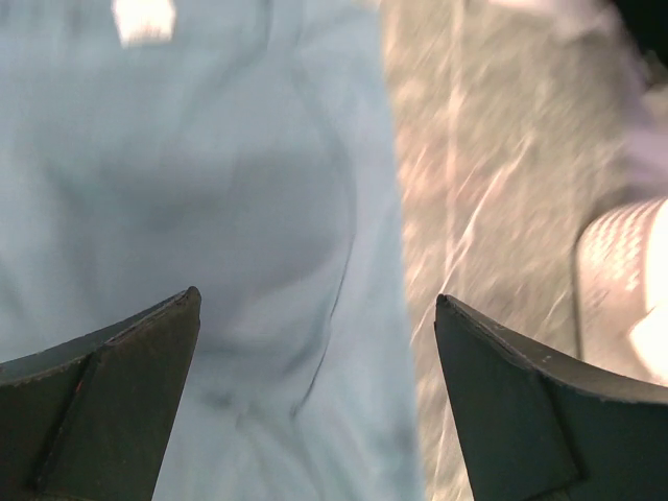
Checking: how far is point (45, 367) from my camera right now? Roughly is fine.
About 8 centimetres.
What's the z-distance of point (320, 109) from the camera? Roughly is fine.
About 28 centimetres.
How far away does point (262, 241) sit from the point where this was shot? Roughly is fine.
About 26 centimetres.
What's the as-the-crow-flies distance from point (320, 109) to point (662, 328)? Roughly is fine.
About 41 centimetres.
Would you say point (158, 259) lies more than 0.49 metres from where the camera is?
No.
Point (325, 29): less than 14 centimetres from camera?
No.
